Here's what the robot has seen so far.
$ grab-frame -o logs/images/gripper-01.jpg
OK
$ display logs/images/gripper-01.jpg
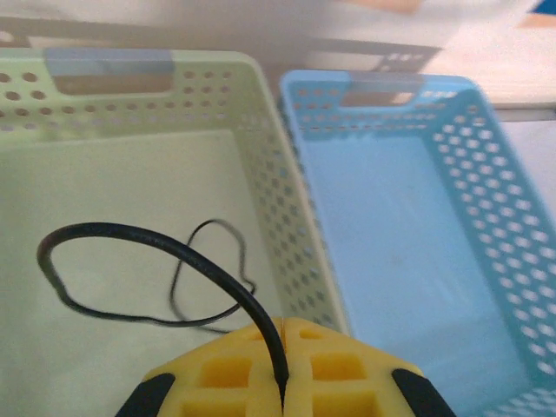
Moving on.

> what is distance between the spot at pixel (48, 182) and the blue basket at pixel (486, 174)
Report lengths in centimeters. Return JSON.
{"value_cm": 38.2}
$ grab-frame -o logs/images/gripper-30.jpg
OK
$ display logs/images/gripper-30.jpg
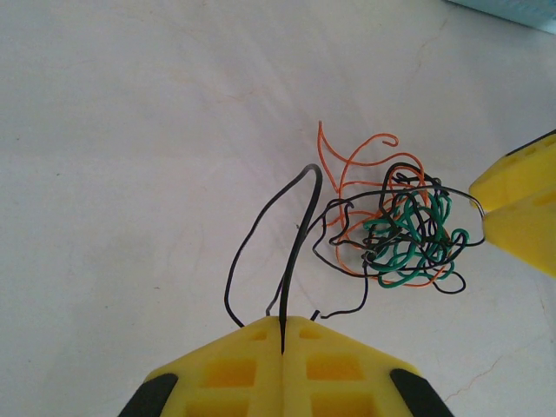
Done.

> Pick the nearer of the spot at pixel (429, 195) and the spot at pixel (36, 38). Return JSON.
{"value": "spot at pixel (36, 38)"}
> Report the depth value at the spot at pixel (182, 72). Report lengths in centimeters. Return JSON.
{"value_cm": 21.2}
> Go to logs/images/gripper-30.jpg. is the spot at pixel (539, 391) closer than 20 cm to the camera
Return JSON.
{"value": false}
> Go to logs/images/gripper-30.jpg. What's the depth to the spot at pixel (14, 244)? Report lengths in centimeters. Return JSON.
{"value_cm": 16.6}
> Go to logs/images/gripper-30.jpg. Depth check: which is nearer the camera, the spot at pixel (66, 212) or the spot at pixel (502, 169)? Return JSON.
{"value": "spot at pixel (66, 212)"}
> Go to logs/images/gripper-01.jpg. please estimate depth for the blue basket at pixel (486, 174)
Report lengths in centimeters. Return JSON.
{"value_cm": 32.5}
